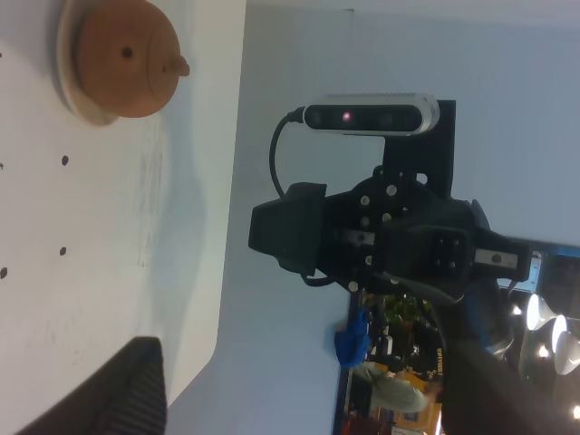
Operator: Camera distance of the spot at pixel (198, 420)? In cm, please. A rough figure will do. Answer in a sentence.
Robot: Its depth is about 102cm.
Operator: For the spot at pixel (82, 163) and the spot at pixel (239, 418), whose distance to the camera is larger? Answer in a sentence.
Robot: It would be the spot at pixel (239, 418).
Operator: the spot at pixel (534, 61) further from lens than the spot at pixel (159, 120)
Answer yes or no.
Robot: yes
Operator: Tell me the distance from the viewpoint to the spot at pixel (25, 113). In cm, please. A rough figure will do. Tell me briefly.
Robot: 35cm from the camera.
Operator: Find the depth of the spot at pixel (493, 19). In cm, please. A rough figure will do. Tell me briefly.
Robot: About 84cm.
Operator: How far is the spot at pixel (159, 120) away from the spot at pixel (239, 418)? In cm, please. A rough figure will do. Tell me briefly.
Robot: About 66cm, straight-line.
